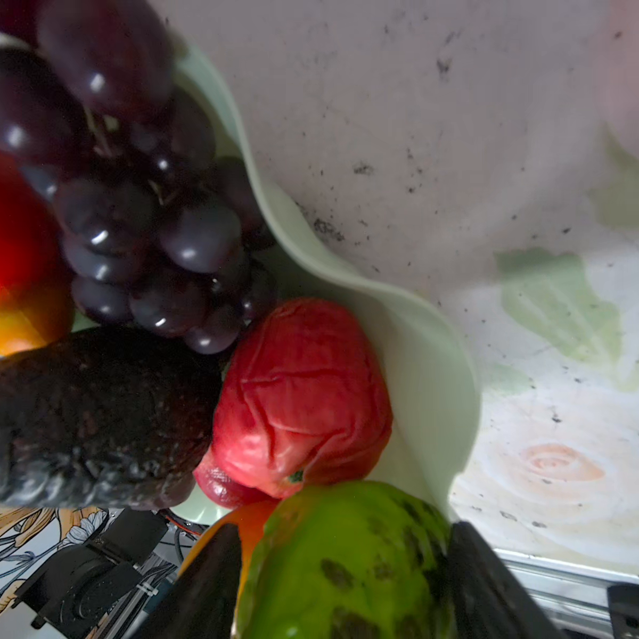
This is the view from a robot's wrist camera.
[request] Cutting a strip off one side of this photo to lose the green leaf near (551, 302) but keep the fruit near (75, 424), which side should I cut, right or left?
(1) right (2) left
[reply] 1
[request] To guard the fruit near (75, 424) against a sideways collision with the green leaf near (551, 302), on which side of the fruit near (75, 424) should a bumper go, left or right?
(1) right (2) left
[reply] 1
